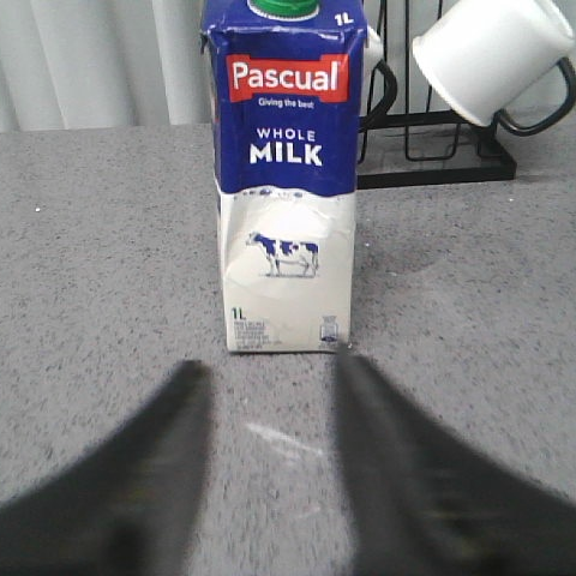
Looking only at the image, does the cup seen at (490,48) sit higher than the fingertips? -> yes
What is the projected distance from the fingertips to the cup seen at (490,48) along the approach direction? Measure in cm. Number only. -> 36.5
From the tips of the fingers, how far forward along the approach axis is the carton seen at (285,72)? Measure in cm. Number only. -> 17.9
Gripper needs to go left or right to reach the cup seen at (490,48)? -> right
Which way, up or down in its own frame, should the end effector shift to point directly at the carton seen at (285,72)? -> up
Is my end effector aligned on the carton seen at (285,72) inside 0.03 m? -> no
